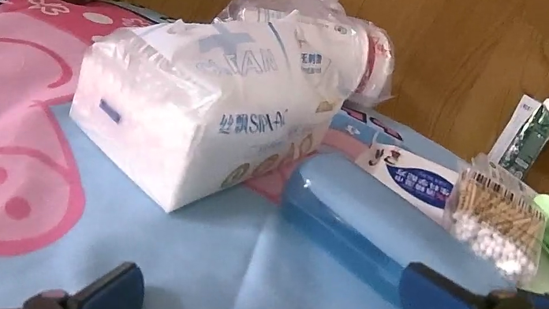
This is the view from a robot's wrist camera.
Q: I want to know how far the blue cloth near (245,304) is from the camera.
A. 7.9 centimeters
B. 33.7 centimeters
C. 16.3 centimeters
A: C
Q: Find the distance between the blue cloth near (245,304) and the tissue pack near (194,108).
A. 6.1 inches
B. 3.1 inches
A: B
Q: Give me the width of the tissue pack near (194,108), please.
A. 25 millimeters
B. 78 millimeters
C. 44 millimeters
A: B
